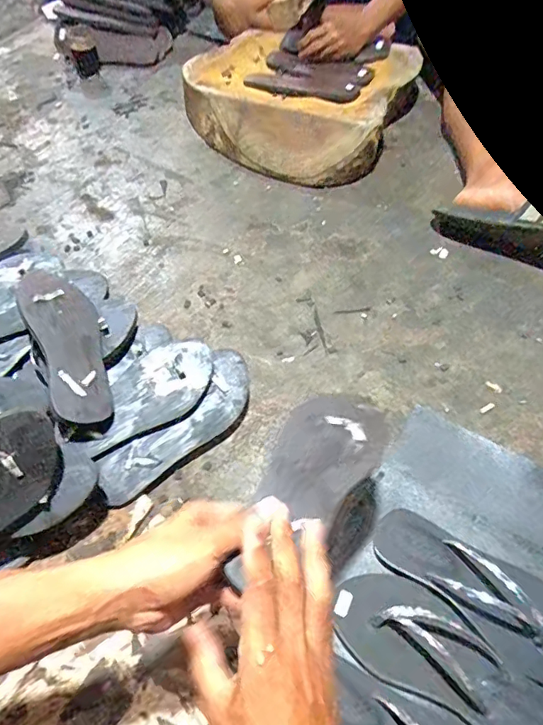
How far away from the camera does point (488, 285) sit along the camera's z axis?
0.83 metres

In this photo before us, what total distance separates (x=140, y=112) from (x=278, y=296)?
2.086ft

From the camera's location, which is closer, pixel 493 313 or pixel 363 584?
pixel 363 584

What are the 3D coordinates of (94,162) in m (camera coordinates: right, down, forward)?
(-0.364, -0.412, 1.027)

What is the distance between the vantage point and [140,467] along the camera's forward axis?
0.62 meters

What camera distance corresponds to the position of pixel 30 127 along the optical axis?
109.1cm

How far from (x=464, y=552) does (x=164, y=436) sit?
0.38 meters

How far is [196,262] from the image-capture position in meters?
0.86

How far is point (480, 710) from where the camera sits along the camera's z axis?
1.558 feet

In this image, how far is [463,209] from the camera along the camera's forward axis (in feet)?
2.84

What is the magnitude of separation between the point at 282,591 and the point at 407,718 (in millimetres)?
258

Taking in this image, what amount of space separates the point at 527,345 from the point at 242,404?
44.3 cm

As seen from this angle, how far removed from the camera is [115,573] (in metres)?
0.34

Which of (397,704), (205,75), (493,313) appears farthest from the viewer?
(205,75)

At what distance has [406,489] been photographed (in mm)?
626

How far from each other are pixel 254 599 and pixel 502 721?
0.32 m

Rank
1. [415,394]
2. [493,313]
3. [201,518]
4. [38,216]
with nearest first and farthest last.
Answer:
[201,518]
[415,394]
[493,313]
[38,216]

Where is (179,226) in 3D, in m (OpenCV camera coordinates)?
(-0.167, -0.248, 0.911)

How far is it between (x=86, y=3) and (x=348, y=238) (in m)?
0.93

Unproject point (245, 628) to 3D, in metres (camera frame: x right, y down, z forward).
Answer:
(-0.017, 0.172, 0.323)

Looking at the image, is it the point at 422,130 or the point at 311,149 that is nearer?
the point at 311,149

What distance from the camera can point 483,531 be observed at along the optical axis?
0.60 m

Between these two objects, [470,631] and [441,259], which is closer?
[470,631]
